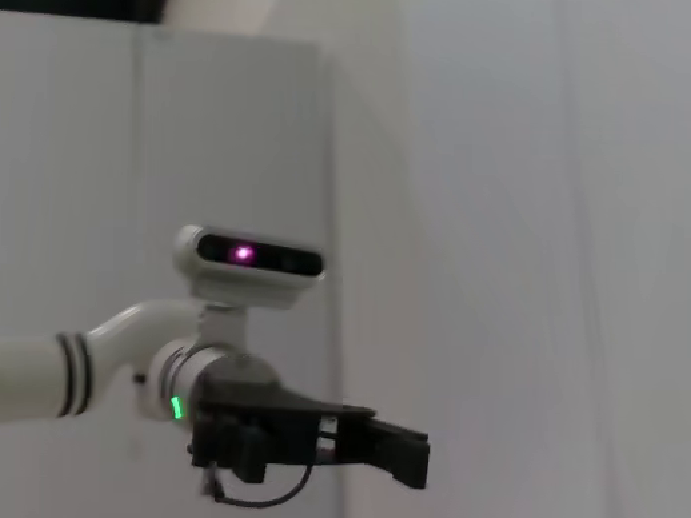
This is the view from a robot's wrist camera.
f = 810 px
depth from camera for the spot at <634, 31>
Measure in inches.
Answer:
29.6
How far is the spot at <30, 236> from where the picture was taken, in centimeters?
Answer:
144.6
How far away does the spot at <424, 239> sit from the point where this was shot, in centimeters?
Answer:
117.2
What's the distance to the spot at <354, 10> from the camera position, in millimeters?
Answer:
1463
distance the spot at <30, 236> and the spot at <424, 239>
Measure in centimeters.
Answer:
72.8
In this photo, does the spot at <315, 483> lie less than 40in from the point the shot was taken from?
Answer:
nope
